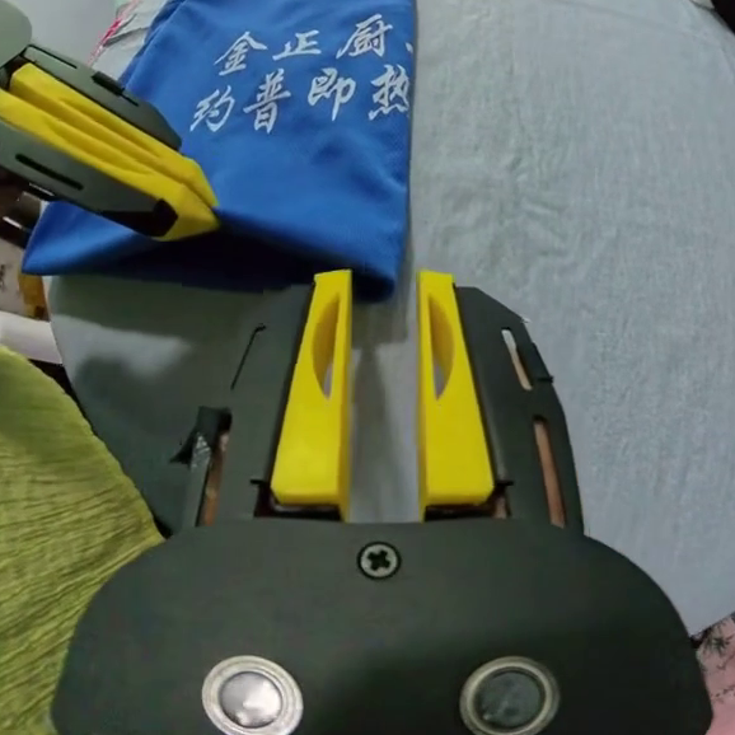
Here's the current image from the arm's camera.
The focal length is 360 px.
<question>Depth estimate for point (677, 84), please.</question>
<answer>22.1 centimeters</answer>
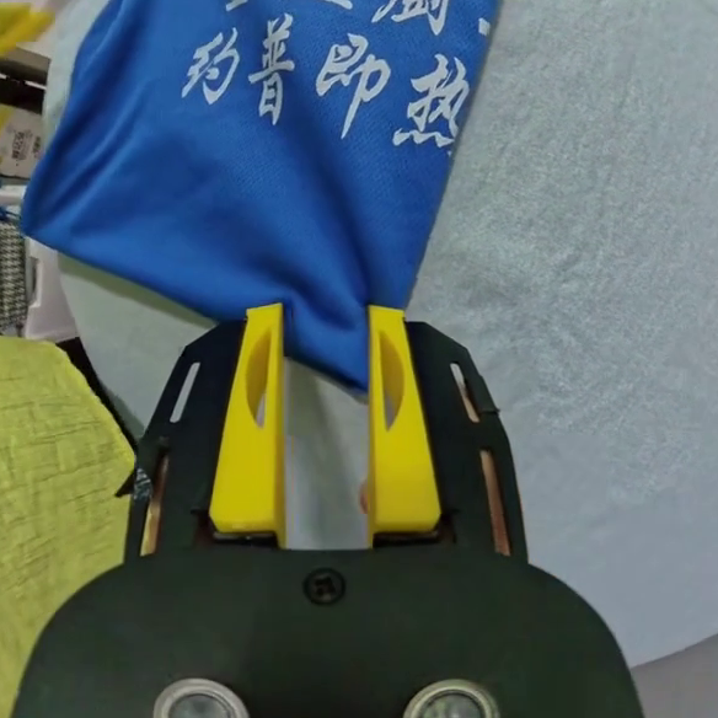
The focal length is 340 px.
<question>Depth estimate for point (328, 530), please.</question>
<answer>28.8 centimeters</answer>
